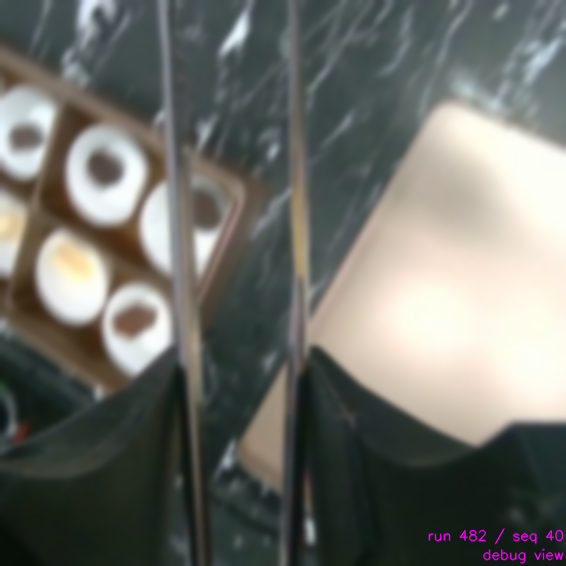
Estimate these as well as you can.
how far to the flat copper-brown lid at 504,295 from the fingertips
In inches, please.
9.9 in.

